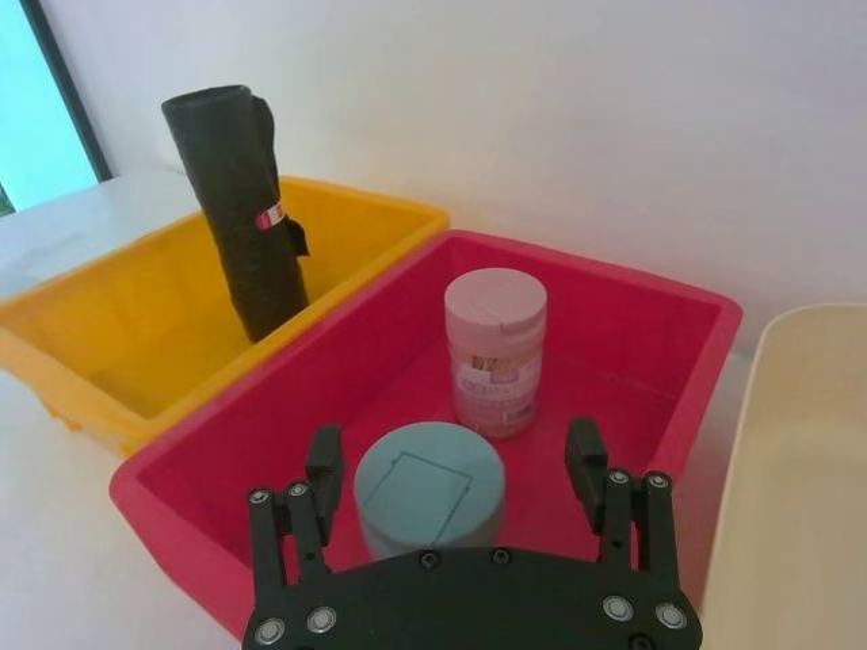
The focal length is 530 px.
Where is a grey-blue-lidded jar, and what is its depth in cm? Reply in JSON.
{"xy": [431, 480], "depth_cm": 17.0}
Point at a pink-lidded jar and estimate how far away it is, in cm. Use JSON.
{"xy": [495, 305], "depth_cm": 24.8}
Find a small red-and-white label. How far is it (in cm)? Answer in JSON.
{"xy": [266, 220], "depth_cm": 31.1}
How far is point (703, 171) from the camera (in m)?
0.303
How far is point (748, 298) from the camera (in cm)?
32.7
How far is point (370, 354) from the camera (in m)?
0.297
